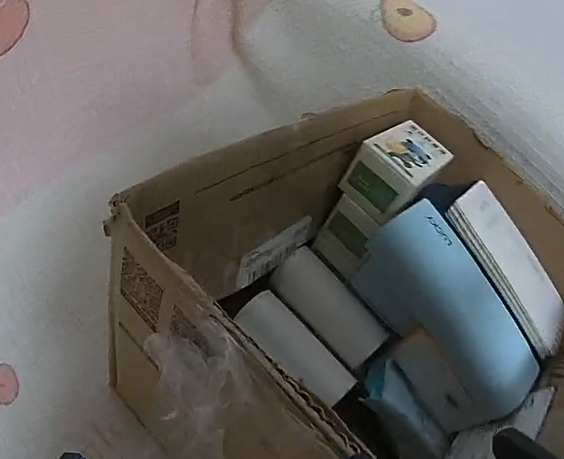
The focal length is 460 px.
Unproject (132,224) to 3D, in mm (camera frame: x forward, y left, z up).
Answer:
(181, 60, 3)

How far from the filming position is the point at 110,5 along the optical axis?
0.415 metres

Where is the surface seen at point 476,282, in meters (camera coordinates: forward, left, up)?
(0.302, -0.136, -0.031)

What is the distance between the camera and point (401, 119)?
14.70 inches

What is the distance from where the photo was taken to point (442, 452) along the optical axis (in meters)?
0.300

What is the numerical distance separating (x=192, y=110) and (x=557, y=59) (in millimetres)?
398

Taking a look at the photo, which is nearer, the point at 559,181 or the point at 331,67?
the point at 559,181

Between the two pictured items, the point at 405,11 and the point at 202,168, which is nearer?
the point at 202,168

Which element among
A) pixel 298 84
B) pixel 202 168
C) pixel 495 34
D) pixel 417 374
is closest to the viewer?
pixel 202 168

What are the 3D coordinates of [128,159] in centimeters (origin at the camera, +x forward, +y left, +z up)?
(46.8, 15.8, 7.9)

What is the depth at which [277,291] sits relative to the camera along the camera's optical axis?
1.146ft

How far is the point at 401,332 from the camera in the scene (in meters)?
0.325

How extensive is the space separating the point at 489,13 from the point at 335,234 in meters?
0.276

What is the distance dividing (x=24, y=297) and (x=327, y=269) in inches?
9.77

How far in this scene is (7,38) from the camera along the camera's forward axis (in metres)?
0.350

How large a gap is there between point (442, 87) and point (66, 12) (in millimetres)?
349

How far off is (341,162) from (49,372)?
26.8cm

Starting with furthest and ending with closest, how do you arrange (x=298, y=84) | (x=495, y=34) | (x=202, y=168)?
(x=298, y=84)
(x=495, y=34)
(x=202, y=168)

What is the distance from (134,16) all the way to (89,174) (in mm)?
179

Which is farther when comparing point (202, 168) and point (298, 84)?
point (298, 84)

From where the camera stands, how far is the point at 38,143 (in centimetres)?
41.1

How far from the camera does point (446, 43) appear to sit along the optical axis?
375 millimetres

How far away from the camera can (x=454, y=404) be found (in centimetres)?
30.2
